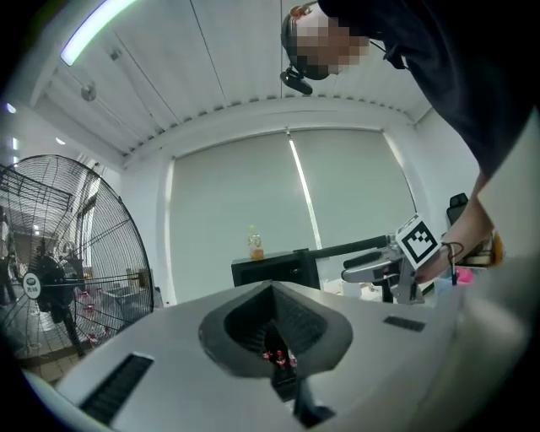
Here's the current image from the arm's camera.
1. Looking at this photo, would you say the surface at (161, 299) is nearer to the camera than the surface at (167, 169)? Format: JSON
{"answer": true}
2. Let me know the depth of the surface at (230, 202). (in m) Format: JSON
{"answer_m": 1.50}
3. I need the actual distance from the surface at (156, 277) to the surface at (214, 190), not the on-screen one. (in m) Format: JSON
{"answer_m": 1.30}
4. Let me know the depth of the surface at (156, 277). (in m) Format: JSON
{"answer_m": 1.11}
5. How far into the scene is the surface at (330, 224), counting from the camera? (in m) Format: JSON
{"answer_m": 1.37}
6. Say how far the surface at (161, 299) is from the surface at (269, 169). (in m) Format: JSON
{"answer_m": 2.08}
